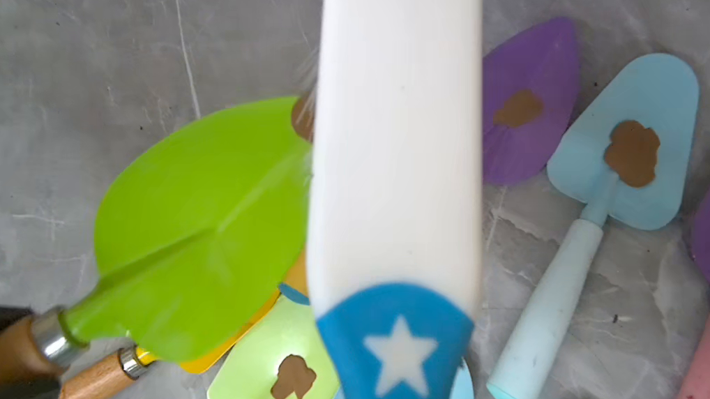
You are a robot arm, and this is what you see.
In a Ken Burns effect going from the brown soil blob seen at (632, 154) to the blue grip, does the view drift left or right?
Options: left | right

left

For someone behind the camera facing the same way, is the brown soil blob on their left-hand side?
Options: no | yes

no

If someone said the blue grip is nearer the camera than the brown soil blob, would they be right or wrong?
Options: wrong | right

right

